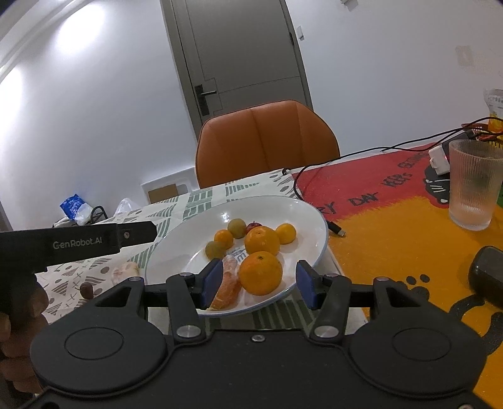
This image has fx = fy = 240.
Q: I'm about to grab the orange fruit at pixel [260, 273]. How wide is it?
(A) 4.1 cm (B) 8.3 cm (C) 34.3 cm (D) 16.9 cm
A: (A)
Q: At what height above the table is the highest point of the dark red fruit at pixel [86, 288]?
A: 1.7 cm
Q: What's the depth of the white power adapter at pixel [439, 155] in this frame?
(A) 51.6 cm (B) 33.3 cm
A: (B)
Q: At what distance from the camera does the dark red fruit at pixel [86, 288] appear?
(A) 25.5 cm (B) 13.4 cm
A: (A)
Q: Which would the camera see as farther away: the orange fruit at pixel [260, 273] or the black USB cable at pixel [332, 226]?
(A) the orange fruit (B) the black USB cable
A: (B)
